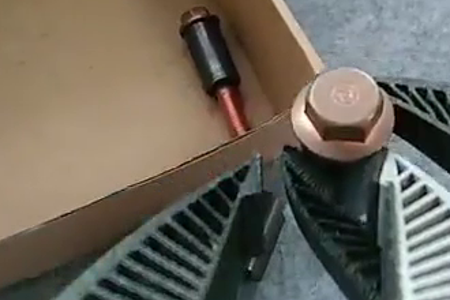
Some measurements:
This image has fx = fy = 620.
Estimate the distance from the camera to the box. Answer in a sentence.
Along the camera's viewing axis, the box is 26.5 cm out.
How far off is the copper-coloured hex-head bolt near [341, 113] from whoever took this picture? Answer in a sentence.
The distance between the lens and the copper-coloured hex-head bolt near [341, 113] is 11.1 cm.
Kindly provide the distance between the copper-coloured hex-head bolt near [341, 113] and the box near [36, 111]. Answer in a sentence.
Measured point to point, the copper-coloured hex-head bolt near [341, 113] and the box near [36, 111] are 19.3 cm apart.
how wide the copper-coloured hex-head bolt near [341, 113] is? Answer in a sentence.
Measured across, the copper-coloured hex-head bolt near [341, 113] comes to 1.7 cm.
